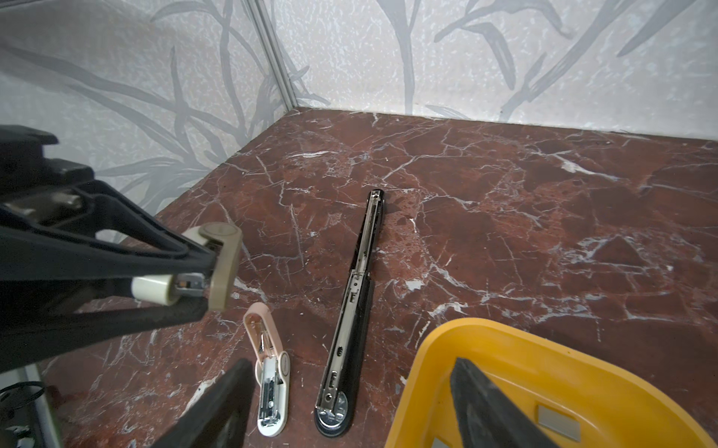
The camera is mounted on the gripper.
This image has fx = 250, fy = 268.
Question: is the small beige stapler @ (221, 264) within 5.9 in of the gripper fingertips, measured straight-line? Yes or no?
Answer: Yes

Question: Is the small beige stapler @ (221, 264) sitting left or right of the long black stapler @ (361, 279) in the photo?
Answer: Left

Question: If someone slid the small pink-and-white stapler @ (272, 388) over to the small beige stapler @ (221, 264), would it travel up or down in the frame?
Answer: Up

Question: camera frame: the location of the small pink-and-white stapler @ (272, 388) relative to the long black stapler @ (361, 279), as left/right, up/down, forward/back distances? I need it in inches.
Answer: 3.6 in to the left, 3.7 in down, 1.5 in back

